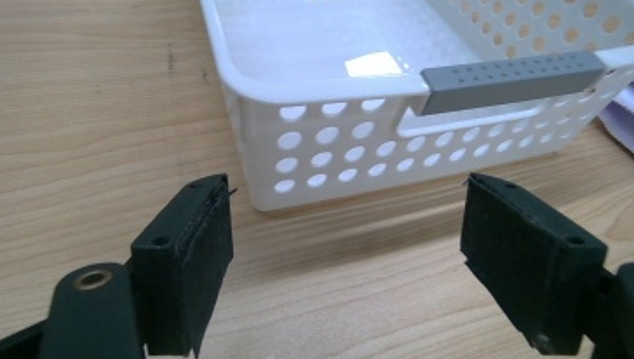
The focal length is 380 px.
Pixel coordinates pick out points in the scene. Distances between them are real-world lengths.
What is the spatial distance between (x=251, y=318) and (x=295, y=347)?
0.02 m

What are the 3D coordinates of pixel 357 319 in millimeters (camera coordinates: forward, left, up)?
(157, -17, -58)

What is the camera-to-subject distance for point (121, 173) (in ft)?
0.62

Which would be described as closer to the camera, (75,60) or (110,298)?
(110,298)

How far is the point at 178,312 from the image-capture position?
0.226 feet

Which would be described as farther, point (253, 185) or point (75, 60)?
point (75, 60)

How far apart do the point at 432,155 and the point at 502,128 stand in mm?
36

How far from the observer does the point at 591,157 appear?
9.33 inches

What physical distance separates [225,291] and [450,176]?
13.4cm

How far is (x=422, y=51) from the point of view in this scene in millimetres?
285

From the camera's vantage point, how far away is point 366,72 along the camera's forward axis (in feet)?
0.86

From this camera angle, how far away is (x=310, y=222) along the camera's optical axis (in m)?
0.18

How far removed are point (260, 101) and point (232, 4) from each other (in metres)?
0.22

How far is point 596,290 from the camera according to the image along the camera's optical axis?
0.07 m

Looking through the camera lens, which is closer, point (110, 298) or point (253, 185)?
point (110, 298)

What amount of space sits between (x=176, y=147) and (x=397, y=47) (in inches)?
7.04

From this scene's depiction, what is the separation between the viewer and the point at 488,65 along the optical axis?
0.13 metres

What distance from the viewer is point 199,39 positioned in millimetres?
265

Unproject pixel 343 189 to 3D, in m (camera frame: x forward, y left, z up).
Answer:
(0.179, -0.013, -0.005)

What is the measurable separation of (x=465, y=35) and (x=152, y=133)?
24.0 cm

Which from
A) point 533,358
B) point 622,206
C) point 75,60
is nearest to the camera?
point 533,358

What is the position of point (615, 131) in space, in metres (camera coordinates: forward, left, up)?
(0.245, -0.192, 0.031)

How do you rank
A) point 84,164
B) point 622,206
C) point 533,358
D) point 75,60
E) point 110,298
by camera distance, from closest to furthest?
point 110,298, point 533,358, point 84,164, point 622,206, point 75,60
